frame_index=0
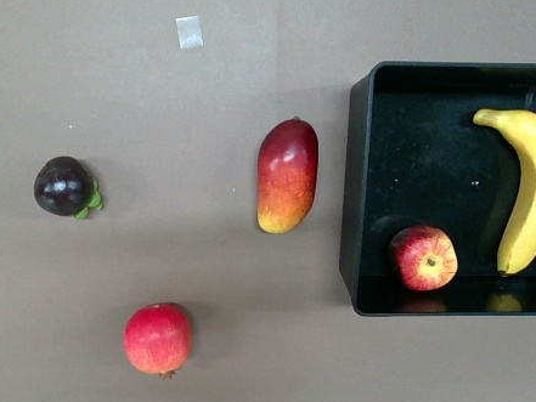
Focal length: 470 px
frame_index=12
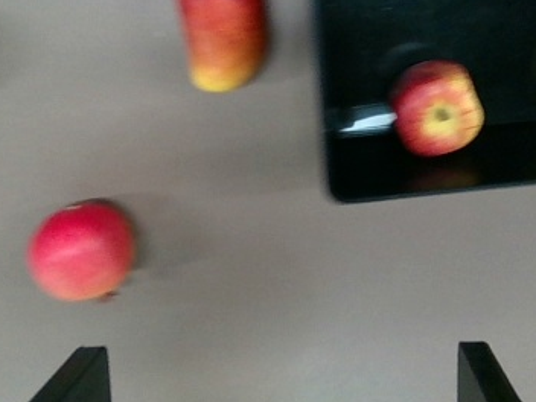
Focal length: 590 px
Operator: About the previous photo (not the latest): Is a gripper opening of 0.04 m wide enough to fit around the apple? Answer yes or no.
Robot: no
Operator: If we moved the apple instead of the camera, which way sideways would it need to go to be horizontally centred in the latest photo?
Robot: left
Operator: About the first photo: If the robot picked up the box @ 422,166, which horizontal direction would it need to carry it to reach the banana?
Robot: right
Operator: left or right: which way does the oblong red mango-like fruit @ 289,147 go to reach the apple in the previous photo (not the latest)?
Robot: right
